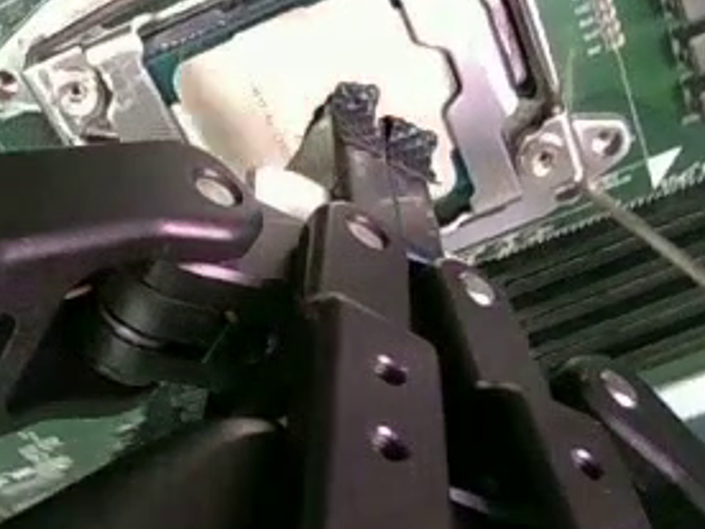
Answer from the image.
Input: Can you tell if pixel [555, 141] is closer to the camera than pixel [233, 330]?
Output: No.
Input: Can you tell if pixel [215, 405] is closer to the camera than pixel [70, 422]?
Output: Yes.
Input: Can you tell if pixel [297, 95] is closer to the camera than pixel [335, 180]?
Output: No.
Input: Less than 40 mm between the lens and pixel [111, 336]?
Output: No.
